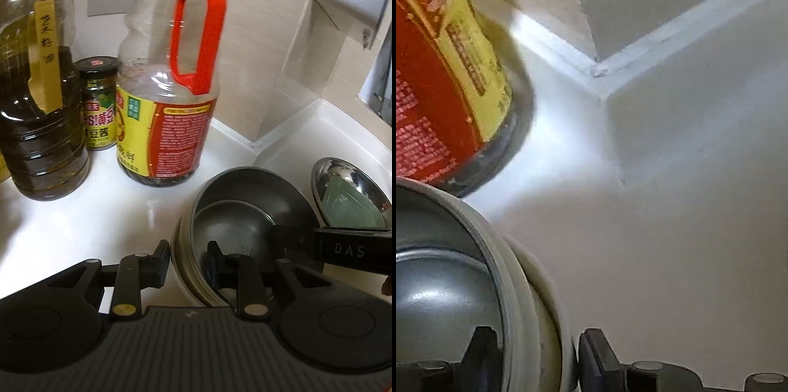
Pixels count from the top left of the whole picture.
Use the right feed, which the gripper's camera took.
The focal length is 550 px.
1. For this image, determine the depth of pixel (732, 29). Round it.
0.26 m
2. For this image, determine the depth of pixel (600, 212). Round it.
0.27 m
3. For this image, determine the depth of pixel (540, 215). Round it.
0.28 m
